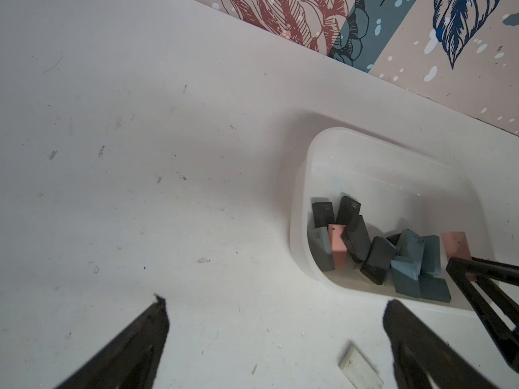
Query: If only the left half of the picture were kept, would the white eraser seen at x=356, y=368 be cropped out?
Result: yes
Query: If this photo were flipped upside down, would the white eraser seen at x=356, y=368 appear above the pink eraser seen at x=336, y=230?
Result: yes
